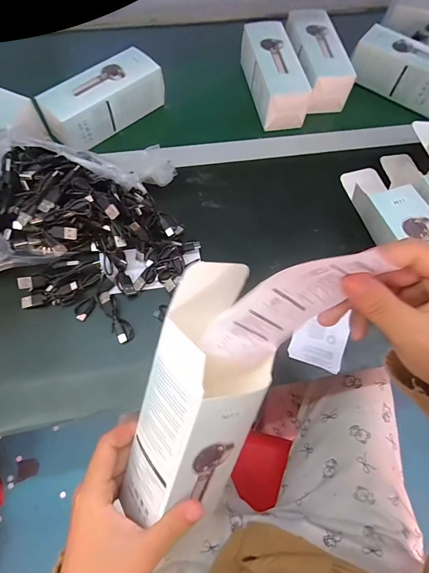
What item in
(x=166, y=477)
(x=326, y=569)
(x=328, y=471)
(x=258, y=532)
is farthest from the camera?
(x=328, y=471)

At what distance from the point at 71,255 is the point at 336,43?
490 mm

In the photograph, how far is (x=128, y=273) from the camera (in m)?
0.40

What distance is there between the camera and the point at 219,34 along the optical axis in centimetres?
61.1

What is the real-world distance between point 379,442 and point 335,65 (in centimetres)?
53.4

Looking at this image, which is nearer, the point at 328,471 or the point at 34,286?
the point at 34,286

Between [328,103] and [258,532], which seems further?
[328,103]

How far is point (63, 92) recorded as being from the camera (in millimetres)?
432

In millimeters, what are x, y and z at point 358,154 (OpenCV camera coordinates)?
(205, -189, 477)

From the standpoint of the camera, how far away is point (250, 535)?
15.06 inches

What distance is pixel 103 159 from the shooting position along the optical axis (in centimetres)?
40.3

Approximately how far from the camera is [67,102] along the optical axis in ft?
1.40

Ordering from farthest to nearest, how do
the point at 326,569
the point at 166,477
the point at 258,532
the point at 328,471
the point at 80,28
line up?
the point at 80,28
the point at 328,471
the point at 258,532
the point at 326,569
the point at 166,477

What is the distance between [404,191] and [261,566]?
17.32 inches

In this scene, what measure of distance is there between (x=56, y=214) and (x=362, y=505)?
51.8 cm

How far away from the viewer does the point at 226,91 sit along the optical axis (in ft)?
2.03

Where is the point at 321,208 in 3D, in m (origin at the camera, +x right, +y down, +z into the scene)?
(0.142, -0.104, 0.445)

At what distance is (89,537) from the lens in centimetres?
23.9

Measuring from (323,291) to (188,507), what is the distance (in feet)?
0.59

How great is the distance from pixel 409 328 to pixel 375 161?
1.194ft

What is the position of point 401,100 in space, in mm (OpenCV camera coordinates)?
(295, -293, 526)

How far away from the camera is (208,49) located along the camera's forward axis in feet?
2.03

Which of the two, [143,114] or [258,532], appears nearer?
[258,532]
